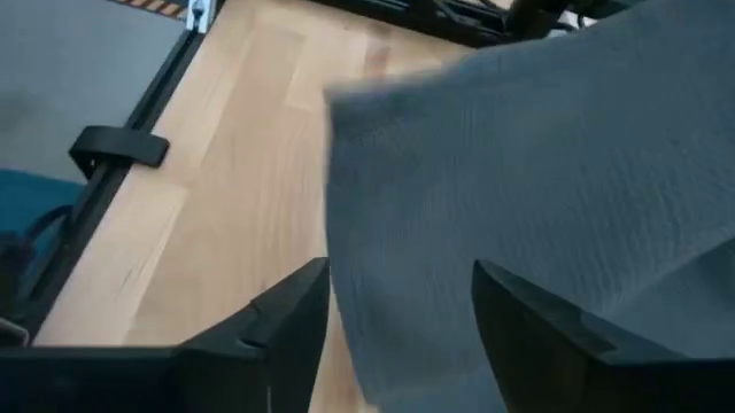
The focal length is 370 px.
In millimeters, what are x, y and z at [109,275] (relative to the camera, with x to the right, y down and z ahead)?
(-157, 41, 223)

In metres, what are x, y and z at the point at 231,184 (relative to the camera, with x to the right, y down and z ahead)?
(-0.102, -0.018, 0.277)

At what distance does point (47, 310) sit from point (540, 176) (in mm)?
277

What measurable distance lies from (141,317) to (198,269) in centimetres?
4.0

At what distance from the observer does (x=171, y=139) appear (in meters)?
0.284

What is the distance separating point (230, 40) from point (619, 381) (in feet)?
1.307

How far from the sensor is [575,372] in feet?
0.202

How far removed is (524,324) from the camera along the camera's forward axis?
77 mm

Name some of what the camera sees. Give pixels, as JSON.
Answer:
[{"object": "cloth", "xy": [494, 172]}]

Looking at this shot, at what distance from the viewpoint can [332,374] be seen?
8.78 inches

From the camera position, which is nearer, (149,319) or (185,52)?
(149,319)

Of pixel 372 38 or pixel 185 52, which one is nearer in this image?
pixel 185 52

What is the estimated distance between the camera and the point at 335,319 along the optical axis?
241mm

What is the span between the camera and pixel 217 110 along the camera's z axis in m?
0.310

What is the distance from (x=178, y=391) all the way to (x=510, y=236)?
175 millimetres

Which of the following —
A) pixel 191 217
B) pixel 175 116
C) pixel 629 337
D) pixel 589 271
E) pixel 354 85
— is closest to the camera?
pixel 629 337

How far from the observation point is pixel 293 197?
28.3cm

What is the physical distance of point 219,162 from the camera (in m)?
0.284
